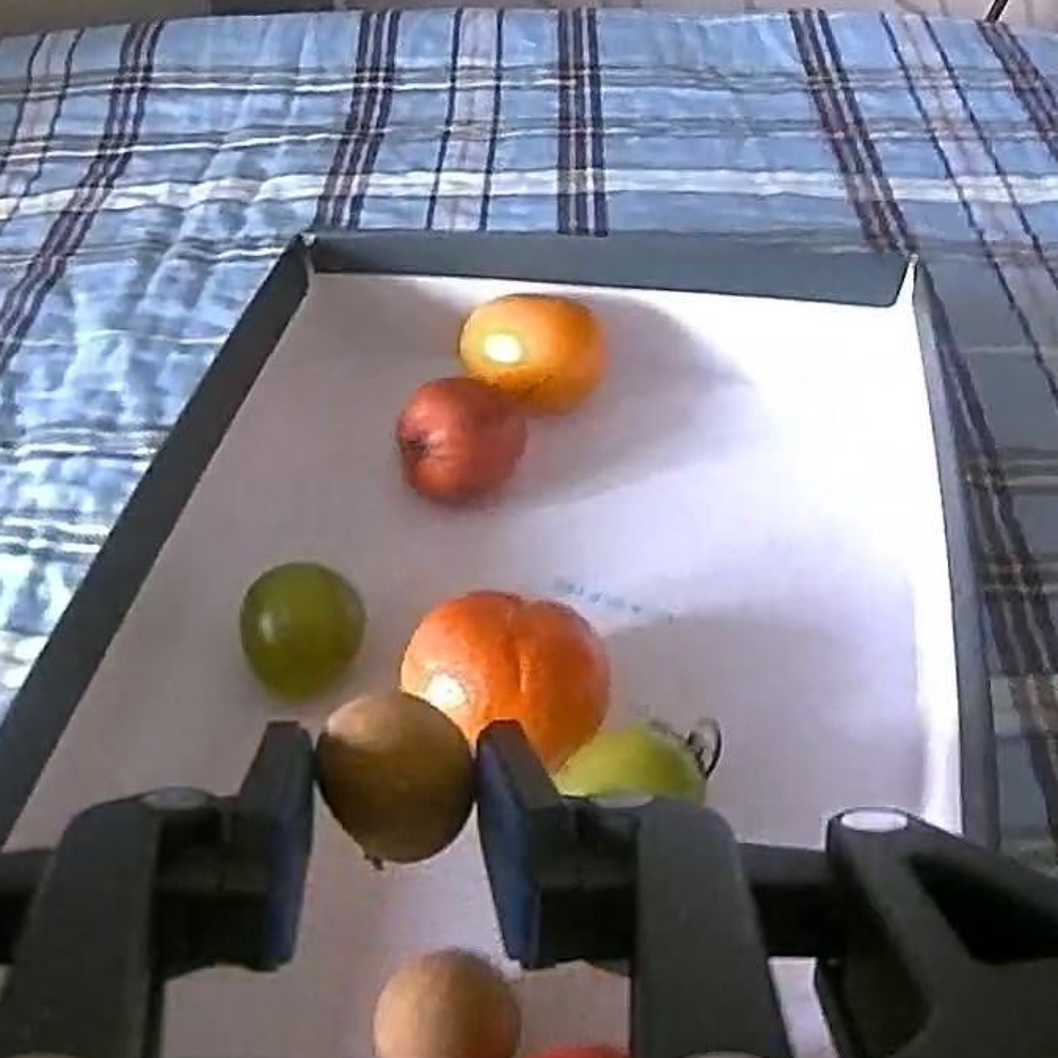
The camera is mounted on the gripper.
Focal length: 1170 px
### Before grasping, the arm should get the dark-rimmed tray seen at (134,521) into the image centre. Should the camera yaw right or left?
left

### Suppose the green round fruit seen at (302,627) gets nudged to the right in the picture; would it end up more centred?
yes

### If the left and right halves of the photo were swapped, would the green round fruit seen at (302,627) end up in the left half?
no

